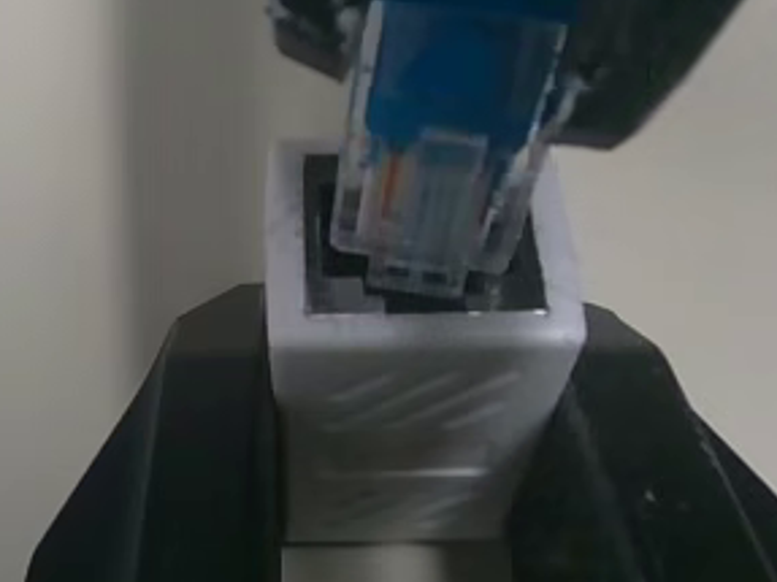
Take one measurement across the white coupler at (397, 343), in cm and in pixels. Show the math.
Real size ≈ 2.1 cm
Edge pixels: (269, 343), (583, 343)
Size in pixels = 583 − 269 = 314 px
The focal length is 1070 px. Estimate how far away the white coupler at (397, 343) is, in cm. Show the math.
Depth = focal length × real size ÷ size in pixels = 1070 × 2.1 ÷ 314 = 7.2 cm
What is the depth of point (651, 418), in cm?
7.0
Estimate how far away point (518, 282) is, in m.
0.073
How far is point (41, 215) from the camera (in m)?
0.110
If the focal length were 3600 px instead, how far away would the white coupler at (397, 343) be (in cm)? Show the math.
Depth = focal length × real size ÷ size in pixels = 3600 × 2.1 ÷ 314 = 24.1 cm
